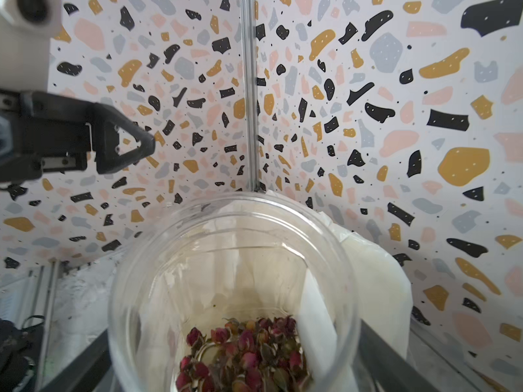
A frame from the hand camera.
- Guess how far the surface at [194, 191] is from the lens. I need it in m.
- 0.808 m
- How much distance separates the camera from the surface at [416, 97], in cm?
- 40.2 cm
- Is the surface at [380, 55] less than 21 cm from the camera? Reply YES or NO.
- NO
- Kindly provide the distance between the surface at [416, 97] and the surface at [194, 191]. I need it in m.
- 0.674 m
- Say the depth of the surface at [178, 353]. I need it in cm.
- 10.9 cm
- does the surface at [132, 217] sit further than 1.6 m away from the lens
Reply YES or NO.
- NO
